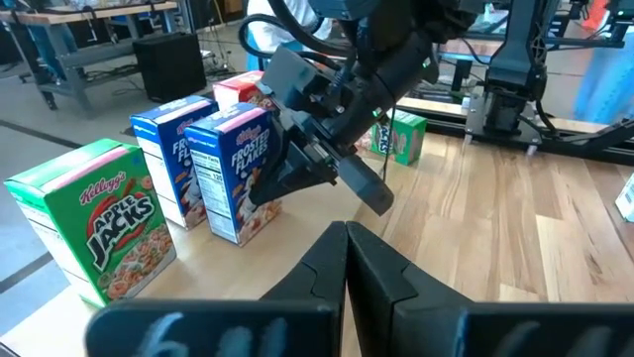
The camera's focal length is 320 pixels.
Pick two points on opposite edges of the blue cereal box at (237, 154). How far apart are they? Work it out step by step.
Actual size ≈ 12.7 cm
Endpoints: (225, 110), (258, 231)
Size in pixels = √((258 - 225)² + (231 - 110)²) = 125 px
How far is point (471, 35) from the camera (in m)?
1.46
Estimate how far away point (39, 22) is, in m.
2.60
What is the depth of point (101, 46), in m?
3.25
